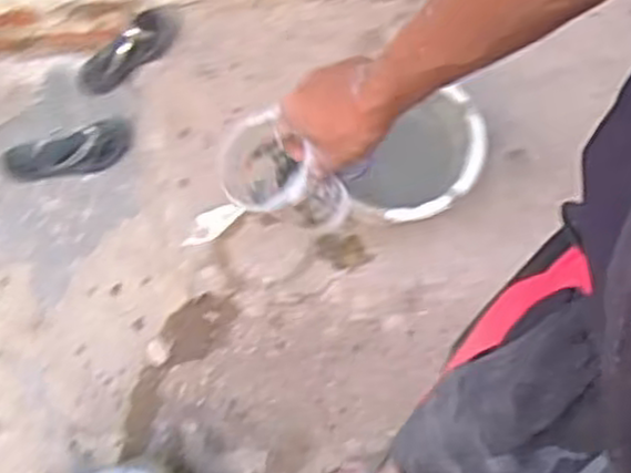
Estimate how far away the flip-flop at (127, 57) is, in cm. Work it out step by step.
Edges: (85, 93), (171, 14)
Real size ~ 21.5 cm
Size in the image = sqrt((171 - 85)**2 + (93 - 14)**2) = 117 px
Focal length ~ 810 px
Distance from the camera = focal length * real size / size in the image = 810 * 21.5 / 117 = 148.8 cm
